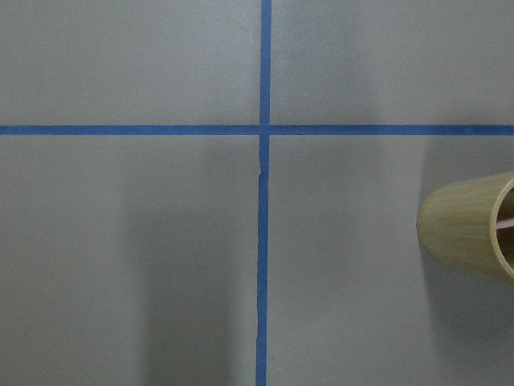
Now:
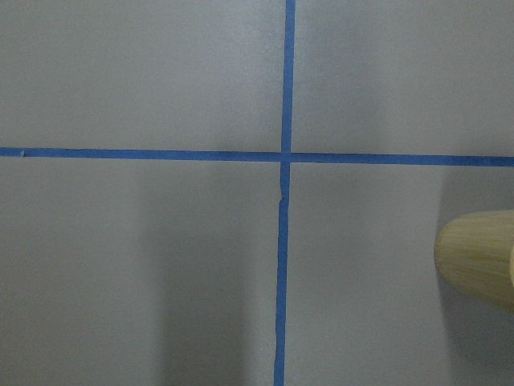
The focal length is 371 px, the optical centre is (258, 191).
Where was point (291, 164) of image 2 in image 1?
[271, 137]
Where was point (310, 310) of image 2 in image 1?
[292, 285]
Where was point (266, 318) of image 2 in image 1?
[247, 294]
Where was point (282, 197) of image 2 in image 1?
[261, 171]
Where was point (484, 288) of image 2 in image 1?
[465, 254]
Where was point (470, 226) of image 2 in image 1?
[451, 194]
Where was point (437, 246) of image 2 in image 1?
[419, 217]
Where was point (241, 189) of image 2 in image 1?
[219, 164]
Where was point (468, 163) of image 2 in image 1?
[451, 132]
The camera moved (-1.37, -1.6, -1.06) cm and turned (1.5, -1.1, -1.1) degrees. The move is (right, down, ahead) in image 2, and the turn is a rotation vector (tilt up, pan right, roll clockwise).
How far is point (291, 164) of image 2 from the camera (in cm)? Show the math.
Match in image 1: (271, 137)
Lens distortion: small
Corrected for the turn = (271, 137) rotated by (-1.5, 1.1, 1.1) degrees = (279, 147)
Parallax in y = 147 - 164 = -17 px
Pixels from centre = 147 - 191 = -44 px
Depth = (focal length · move down - pixels from centre · move ahead) / parallax = (371 · (-1.6) - (-44) · (-1.06)) / (-17) = (-593.6 - 46.64) / (-17) = -640.24 / (-17) = 37.7 cm
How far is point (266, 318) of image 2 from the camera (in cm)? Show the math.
Match in image 1: (247, 294)
Lens distortion: small
Corrected for the turn = (247, 294) rotated by (-1.5, 1.1, 1.1) degrees = (252, 304)
Parallax in x = 252 - 266 = -14 px
Pixels from centre = 252 - 258 = -6 px
Depth = (focal length · move right - pixels from centre · move ahead) / parallax = (371 · (-1.37) - (-6) · (-1.06)) / (-14) = (-508.27 - 6.36) / (-14) = -514.63 / (-14) = 36.8 cm
